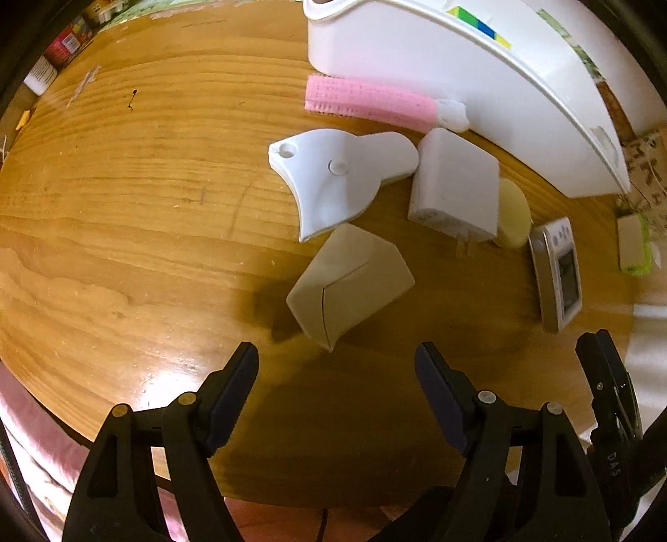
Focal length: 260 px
I'm checking: the white plug adapter near (x=456, y=185) further than 53 mm from the camera? Format: JSON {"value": true}
Say how far the spot at (x=356, y=329) is from the pale yellow oval case near (x=515, y=212). Answer in mm. Format: JSON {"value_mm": 139}
depth from camera for the spot at (x=500, y=112)
Answer in mm. Format: JSON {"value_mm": 117}
What depth would a depth sensor at the camera report for the pink brush near (x=371, y=100)? Answer in mm. Format: JSON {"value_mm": 122}
Is the wooden table near (x=125, y=208) nearer the camera than the pale yellow oval case near (x=515, y=212) is? Format: JSON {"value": true}
